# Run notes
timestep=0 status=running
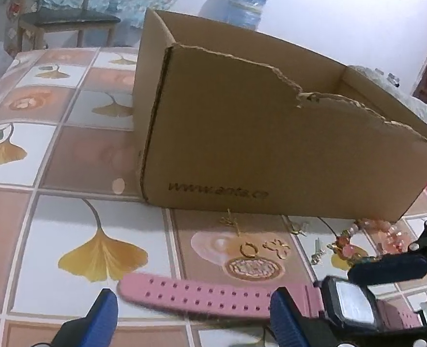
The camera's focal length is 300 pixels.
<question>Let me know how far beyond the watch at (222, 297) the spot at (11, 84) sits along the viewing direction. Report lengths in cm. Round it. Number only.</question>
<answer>18</answer>
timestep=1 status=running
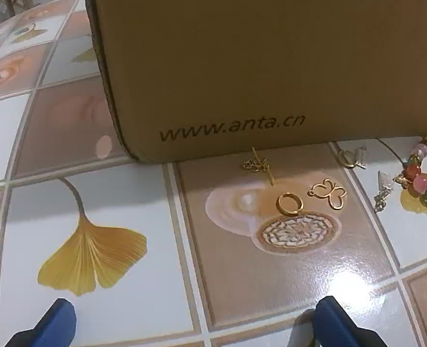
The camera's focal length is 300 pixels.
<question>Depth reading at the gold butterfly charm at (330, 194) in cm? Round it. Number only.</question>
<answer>15</answer>
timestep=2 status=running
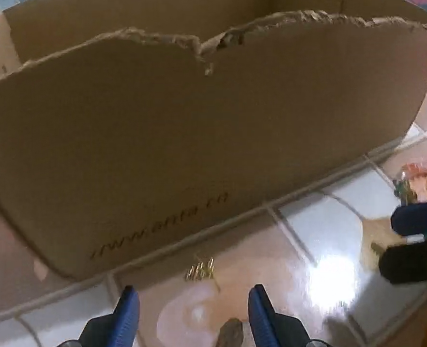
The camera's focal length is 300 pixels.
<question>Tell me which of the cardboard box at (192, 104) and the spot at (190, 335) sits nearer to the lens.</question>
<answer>cardboard box at (192, 104)</answer>
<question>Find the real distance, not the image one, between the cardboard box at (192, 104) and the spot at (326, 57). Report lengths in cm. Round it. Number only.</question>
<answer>6</answer>
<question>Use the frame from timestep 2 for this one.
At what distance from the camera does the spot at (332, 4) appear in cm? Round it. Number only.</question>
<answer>25</answer>
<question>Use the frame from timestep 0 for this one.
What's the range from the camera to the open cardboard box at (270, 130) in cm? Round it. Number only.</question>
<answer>19</answer>
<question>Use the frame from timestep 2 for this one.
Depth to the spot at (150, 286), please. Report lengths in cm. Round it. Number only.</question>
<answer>14</answer>
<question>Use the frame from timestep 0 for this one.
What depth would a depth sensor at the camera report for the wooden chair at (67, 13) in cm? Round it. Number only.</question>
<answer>113</answer>
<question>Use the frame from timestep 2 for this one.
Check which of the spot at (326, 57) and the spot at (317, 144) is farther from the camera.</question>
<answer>spot at (317, 144)</answer>
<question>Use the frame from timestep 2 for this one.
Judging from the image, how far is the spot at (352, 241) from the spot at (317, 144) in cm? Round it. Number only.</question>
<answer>6</answer>
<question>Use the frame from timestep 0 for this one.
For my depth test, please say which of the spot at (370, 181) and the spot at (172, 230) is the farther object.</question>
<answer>spot at (370, 181)</answer>
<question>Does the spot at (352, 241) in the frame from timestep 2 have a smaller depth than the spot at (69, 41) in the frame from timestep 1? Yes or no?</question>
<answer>Yes.</answer>
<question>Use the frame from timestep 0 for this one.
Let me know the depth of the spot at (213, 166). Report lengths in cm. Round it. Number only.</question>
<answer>20</answer>
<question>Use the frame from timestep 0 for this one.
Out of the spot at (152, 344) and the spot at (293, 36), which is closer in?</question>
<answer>spot at (152, 344)</answer>
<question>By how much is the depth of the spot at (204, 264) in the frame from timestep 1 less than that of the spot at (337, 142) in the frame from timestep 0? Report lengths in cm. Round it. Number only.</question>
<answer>8</answer>
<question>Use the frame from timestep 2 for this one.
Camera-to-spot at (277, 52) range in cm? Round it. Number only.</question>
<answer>10</answer>
